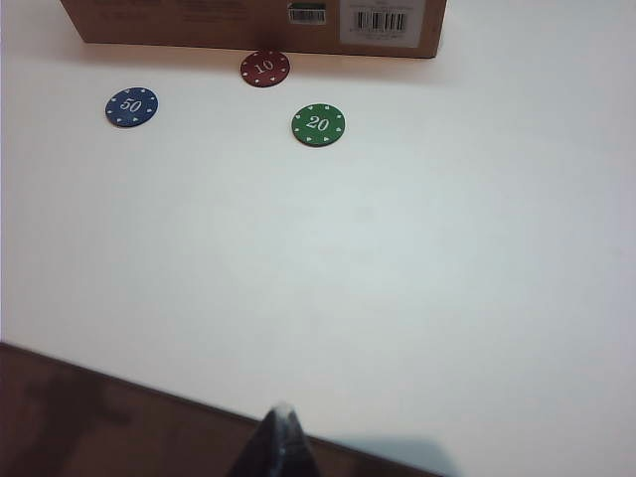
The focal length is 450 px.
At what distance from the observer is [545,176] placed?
29.7cm

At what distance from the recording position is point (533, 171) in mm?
299

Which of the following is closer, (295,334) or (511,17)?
(295,334)

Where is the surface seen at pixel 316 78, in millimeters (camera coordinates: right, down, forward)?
(-6, -123, 351)

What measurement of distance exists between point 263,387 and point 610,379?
0.180m

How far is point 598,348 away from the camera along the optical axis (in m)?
0.241

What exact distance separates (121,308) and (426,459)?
0.609 feet

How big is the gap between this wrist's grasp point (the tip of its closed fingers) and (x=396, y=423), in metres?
0.151

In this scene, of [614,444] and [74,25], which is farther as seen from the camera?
[74,25]

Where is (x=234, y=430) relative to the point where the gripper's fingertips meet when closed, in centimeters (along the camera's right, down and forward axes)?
(-3.6, 6.1, 13.4)

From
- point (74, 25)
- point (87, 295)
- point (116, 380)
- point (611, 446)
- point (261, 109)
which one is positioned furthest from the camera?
point (74, 25)

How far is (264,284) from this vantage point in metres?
0.268

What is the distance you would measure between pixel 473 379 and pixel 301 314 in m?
0.098

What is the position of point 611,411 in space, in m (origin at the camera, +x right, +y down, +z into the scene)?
(0.144, 0.087, 0.226)

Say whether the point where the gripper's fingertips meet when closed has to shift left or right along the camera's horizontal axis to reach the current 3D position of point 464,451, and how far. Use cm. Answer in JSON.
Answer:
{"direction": "right", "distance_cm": 7.7}

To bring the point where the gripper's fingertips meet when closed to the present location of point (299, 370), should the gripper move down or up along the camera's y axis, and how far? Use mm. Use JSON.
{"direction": "down", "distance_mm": 34}

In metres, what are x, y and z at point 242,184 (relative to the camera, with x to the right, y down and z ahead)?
(-0.054, -0.036, 0.304)

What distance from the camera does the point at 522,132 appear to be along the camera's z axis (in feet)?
1.035

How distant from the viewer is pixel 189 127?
33.1 cm

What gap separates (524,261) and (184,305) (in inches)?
7.92

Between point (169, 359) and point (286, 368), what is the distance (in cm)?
6.5

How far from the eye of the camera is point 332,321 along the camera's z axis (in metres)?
0.255

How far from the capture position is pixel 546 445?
0.220 m

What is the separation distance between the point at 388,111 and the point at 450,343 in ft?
0.567

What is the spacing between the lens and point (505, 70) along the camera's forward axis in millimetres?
346

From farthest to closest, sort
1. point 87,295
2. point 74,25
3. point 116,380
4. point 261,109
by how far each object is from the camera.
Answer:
point 74,25, point 261,109, point 87,295, point 116,380

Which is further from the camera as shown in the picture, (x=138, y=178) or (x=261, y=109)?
(x=261, y=109)
